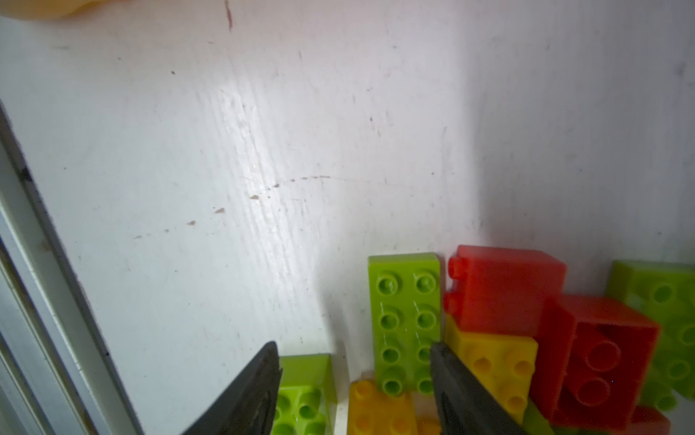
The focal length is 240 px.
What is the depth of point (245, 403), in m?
0.07
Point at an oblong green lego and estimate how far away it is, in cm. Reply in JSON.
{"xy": [404, 277], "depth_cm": 10.8}
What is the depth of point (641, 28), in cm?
9.3
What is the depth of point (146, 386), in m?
0.14
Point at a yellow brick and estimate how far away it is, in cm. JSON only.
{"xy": [380, 414], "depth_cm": 11.3}
